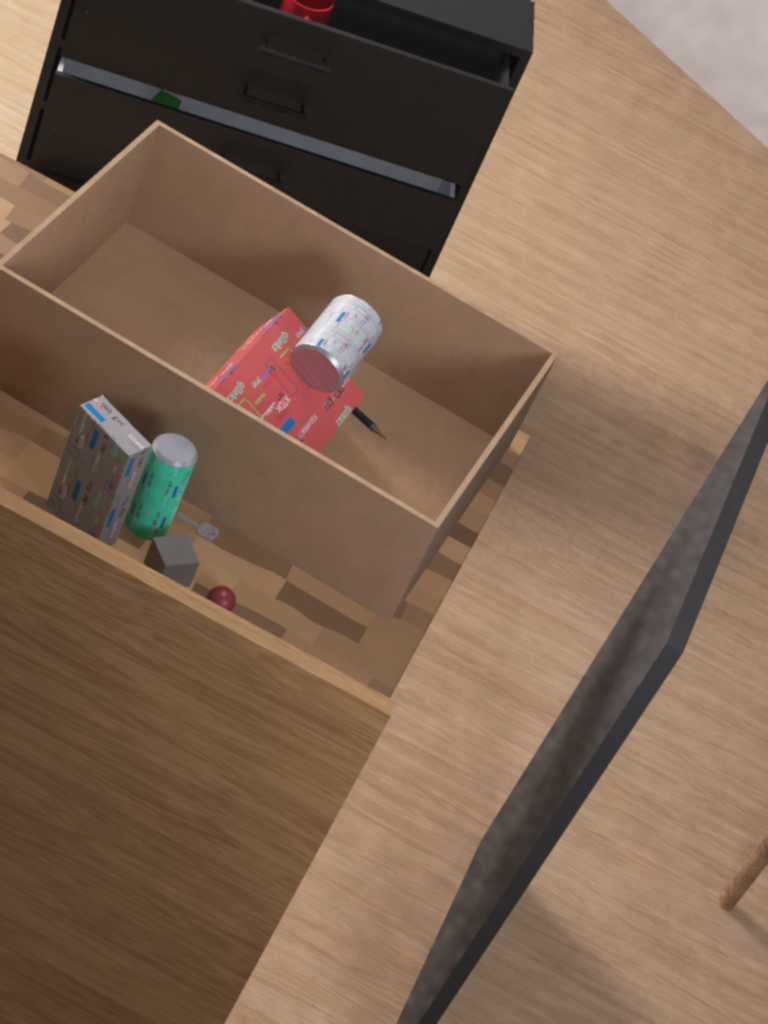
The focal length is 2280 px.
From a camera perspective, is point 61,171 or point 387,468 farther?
point 61,171

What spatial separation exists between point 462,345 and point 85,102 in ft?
4.02

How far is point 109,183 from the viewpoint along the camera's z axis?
2.87 metres

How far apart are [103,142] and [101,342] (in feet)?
4.50

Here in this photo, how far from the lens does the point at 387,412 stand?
2.96 meters

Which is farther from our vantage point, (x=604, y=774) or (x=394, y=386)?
(x=604, y=774)

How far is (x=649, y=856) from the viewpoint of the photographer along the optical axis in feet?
11.91

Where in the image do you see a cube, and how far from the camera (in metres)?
(173, 558), 2.597 metres

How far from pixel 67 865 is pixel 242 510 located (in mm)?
481

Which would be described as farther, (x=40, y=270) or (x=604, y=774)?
(x=604, y=774)

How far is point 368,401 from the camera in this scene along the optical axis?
295.7cm

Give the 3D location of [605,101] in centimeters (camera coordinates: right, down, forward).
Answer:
(49.8, -92.4, 512.1)

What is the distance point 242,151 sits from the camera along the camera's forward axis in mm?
3925

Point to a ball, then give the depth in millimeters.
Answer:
(222, 597), 2597 millimeters

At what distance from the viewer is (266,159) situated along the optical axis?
3933 mm

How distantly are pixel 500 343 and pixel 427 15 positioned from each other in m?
1.09

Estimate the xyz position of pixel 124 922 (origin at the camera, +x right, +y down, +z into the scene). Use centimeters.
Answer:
(-28.5, 45.0, 249.5)

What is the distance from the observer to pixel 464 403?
2980 mm

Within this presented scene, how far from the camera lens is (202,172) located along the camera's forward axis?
294.4 centimetres
